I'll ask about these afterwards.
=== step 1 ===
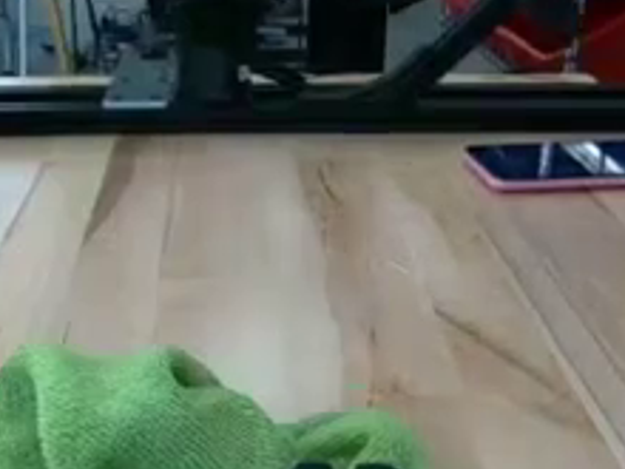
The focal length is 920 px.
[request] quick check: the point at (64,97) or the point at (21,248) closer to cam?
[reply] The point at (21,248).
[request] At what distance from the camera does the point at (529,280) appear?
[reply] About 0.466 m.
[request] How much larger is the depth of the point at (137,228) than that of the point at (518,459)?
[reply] About 0.171 m.
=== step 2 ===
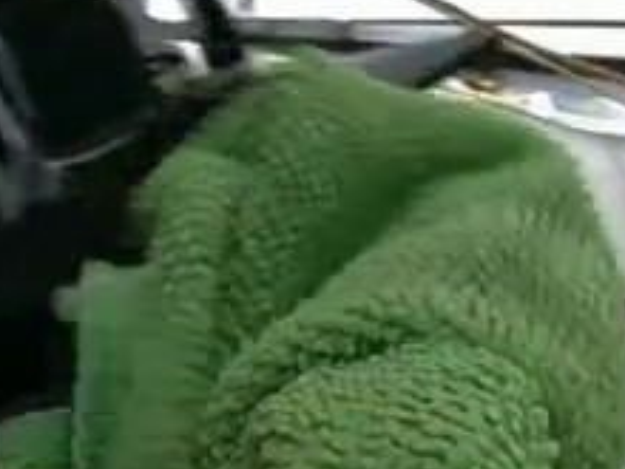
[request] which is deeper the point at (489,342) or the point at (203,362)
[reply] The point at (203,362).
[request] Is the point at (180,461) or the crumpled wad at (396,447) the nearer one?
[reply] The crumpled wad at (396,447).
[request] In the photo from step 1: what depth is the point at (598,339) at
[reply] About 0.417 m.
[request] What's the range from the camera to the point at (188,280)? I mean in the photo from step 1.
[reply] About 0.454 m.
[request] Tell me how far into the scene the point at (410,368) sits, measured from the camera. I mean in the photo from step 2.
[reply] About 0.084 m.
